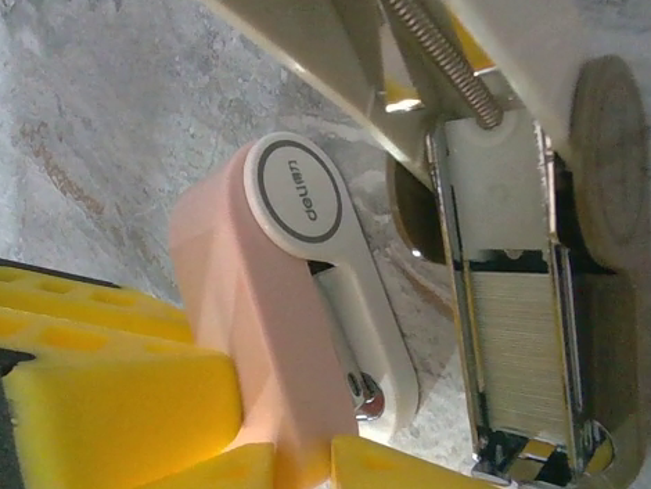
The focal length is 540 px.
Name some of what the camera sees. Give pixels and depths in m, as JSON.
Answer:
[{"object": "stapler", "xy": [310, 204], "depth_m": 0.104}]

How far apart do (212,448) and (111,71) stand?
0.423 feet

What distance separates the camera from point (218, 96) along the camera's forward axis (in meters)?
0.137

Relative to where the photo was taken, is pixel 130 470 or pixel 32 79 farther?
pixel 32 79

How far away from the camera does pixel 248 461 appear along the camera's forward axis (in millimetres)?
79

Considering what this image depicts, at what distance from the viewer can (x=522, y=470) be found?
0.261 ft

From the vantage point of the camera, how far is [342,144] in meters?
0.113

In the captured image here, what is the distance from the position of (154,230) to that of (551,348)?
0.127m

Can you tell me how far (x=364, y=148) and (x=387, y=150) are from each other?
1.46 inches

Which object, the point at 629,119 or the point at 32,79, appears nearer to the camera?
the point at 629,119

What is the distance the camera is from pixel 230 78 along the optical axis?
0.434ft

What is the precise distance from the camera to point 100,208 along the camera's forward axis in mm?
189

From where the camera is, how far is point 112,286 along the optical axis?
12.6cm

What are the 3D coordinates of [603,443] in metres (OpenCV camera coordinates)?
(0.040, 0.029, 0.079)

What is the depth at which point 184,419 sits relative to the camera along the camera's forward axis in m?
0.083

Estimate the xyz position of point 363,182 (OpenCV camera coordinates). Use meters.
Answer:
(0.008, -0.013, 0.111)

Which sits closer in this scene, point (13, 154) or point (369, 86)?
point (369, 86)

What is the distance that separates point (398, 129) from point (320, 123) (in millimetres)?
48
